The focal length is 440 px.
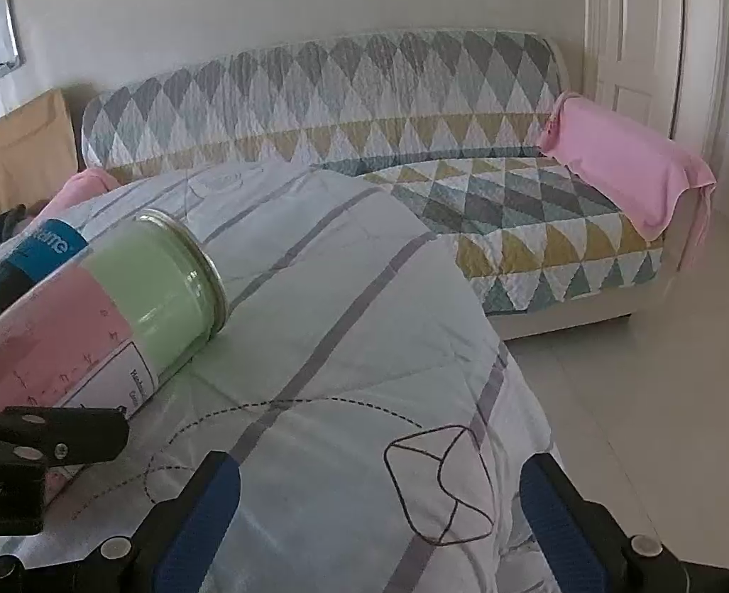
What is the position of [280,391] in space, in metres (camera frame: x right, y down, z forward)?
(-0.032, 0.036, 0.163)

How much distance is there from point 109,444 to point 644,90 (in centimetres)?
276.0

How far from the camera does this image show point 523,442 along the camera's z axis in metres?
0.165

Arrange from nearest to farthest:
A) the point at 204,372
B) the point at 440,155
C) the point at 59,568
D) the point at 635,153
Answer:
the point at 59,568 < the point at 204,372 < the point at 635,153 < the point at 440,155

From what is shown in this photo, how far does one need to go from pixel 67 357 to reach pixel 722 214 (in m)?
2.717

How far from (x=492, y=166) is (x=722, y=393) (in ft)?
3.212

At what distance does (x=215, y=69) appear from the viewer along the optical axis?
1.160m

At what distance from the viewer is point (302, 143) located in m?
1.228

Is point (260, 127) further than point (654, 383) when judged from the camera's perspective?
Yes

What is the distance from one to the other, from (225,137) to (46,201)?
71.6 cm

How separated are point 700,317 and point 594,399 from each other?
0.656m

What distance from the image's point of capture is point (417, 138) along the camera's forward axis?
126.5 cm

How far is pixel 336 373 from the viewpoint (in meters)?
0.168

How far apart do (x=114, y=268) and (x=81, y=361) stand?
0.120ft

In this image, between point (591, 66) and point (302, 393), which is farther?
point (591, 66)

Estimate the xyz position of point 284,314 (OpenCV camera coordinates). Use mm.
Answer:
(-37, 8, 200)

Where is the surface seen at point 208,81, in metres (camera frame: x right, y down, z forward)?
(-0.465, -0.655, 1.143)

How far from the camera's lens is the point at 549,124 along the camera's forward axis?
1.266 metres

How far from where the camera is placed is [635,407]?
960 millimetres

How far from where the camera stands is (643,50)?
5.880 ft

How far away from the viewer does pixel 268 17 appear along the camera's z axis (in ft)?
3.888

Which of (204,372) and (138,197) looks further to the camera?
(138,197)

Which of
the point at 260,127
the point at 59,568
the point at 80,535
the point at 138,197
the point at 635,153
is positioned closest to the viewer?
the point at 59,568
